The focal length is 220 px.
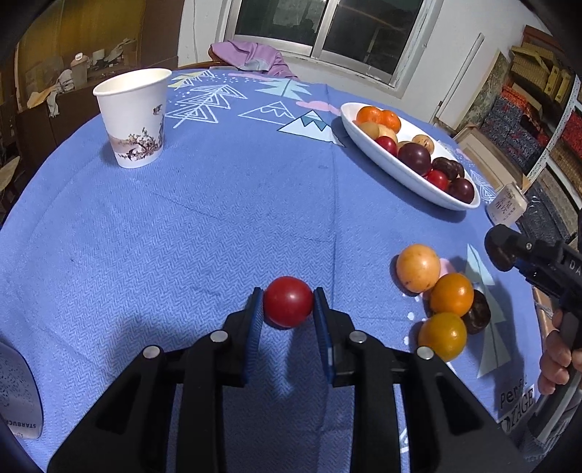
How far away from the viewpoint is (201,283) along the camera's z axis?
0.409ft

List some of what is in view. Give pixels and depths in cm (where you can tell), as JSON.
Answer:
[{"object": "purple cloth", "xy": [251, 58], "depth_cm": 74.6}, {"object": "dark water chestnut", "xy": [479, 315]}, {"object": "red cherry tomato", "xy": [288, 309], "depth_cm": 10.8}, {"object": "yellow fruit", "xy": [418, 268], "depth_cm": 14.4}, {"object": "paper cup", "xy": [133, 118], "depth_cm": 12.9}]

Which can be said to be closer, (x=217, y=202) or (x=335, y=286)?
(x=335, y=286)

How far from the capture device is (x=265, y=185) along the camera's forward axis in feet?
0.614

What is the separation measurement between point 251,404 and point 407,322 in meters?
0.120

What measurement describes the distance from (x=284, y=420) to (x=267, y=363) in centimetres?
3.4

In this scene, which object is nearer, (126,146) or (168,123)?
(126,146)

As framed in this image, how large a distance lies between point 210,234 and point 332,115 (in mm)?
302

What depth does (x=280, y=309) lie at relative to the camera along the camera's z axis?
0.108 metres

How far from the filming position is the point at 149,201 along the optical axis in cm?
15.0

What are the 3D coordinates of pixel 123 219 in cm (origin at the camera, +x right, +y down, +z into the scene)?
(-12.3, -1.5, 13.5)

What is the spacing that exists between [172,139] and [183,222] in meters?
0.124

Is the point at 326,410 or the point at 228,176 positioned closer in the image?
the point at 326,410

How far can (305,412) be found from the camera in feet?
0.305

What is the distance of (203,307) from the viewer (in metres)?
0.117

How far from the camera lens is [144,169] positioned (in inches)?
6.70

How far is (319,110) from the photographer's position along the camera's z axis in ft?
1.083

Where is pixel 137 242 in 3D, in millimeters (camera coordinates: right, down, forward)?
(-102, 2, 128)
